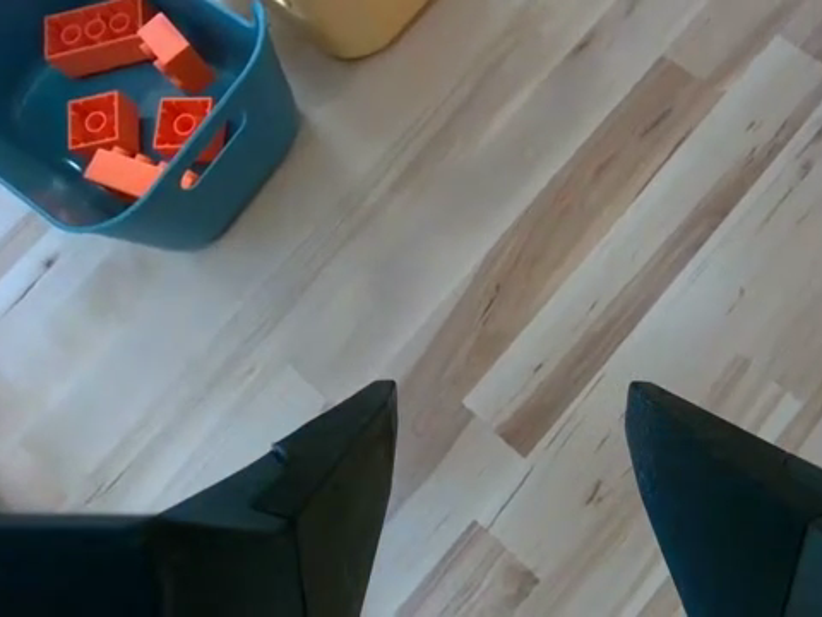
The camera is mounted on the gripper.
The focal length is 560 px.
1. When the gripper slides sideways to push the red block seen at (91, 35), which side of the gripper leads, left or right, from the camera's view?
left
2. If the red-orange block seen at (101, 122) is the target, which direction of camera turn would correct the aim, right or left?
left
